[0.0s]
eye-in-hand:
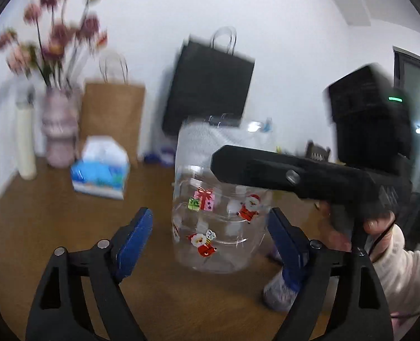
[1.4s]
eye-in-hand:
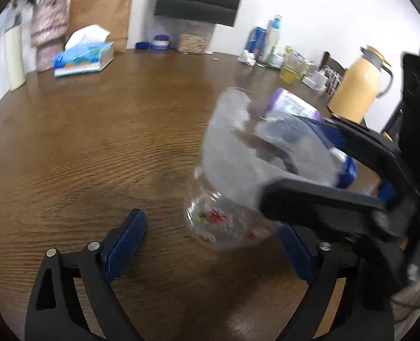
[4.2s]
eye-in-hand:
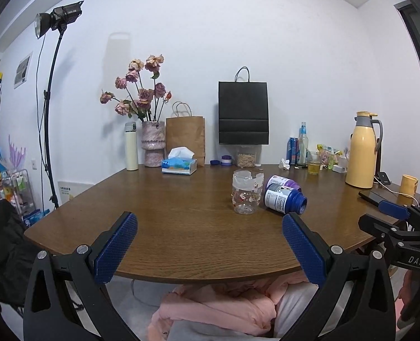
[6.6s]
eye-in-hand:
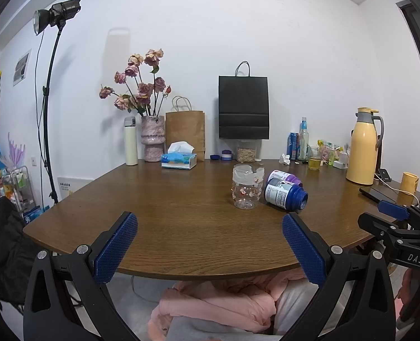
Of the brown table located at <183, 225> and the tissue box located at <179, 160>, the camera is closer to the brown table.
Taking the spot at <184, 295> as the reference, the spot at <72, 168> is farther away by 0.66 m.
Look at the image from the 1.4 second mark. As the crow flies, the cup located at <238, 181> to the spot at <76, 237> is 0.13 m.
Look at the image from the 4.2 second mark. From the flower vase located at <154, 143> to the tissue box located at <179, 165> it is 0.22 m.
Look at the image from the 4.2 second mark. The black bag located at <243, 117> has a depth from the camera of 0.80 m.
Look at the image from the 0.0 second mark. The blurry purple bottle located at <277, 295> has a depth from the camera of 0.19 m.
